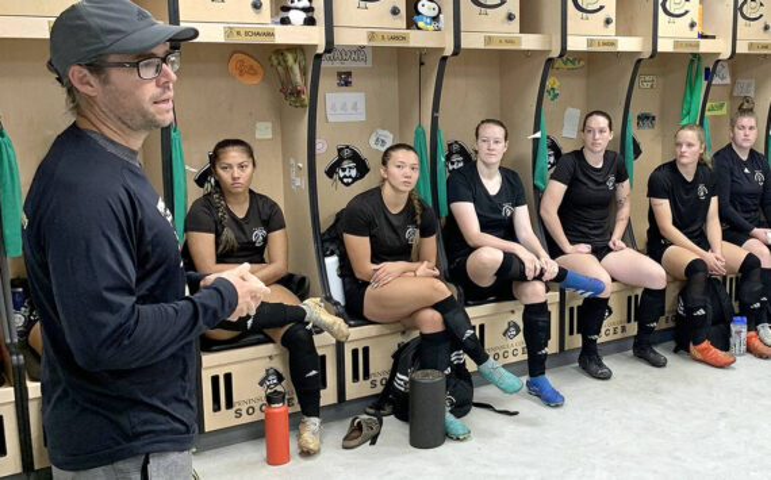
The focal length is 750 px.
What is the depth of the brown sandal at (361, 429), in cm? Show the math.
Edges: (342, 447), (381, 417)
Real span ≈ 20.1 cm
Apparent span = √((381 - 342)² + (447 - 417)²) = 49 px
Distance = focal length × real span / apparent span = 750 × 20.1 / 49 = 307.7 cm
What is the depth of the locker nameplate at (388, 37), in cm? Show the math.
Edges: (367, 37), (410, 39)
Real span ≈ 18.8 cm
Apparent span = √((410 - 367)² + (39 - 37)²) = 43 px
Distance = focal length × real span / apparent span = 750 × 18.8 / 43 = 327.9 cm
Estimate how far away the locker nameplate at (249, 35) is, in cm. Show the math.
Edges: (223, 33), (275, 34)
Real span ≈ 20.2 cm
Apparent span = √((275 - 223)² + (34 - 33)²) = 52 px
Distance = focal length × real span / apparent span = 750 × 20.2 / 52 = 291.3 cm
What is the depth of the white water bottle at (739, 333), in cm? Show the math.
Edges: (738, 316), (737, 356)
Real span ≈ 21.5 cm
Apparent span = √((738 - 737)² + (356 - 316)²) = 40 px
Distance = focal length × real span / apparent span = 750 × 21.5 / 40 = 403.1 cm
